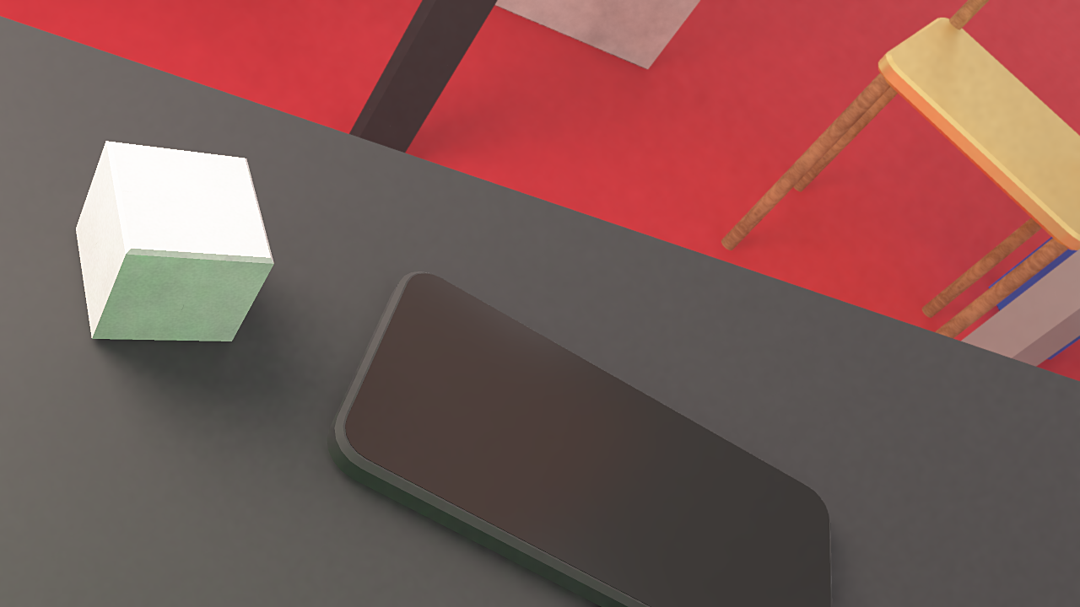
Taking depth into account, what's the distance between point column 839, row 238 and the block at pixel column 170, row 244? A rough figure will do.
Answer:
216 cm
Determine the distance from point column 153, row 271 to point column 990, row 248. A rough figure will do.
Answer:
268 cm
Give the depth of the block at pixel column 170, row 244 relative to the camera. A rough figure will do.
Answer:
23 cm
